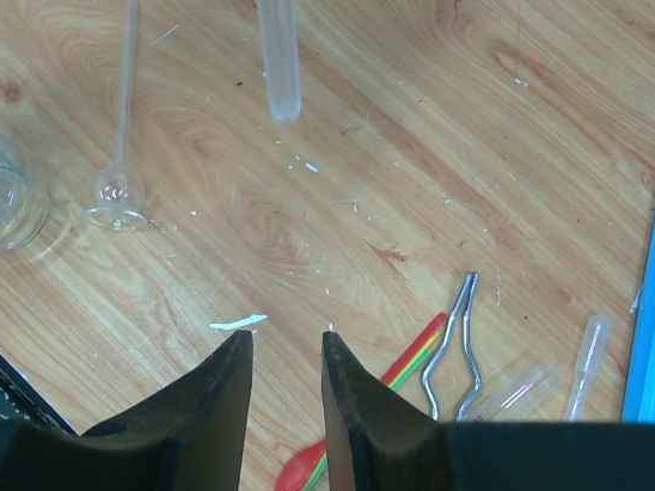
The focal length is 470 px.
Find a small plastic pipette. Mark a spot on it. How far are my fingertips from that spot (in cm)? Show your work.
Where the fingertips would meet: at (285, 344), depth ≈ 14.9 cm
Small plastic pipette: at (283, 92), depth ≈ 29.9 cm
Ahead = object depth − fingertip depth = 29.9 − 14.9 = 15.0 cm
Right of the fingertips ≈ -0.8 cm
Down from the fingertips ≈ -14.3 cm
Distance = √(ahead² + right² + down²) = √(15.0² + (-0.8)² + (-14.3)²) = 20.7 cm
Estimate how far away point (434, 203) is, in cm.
29.2
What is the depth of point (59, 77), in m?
0.297
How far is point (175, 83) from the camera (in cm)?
29.9
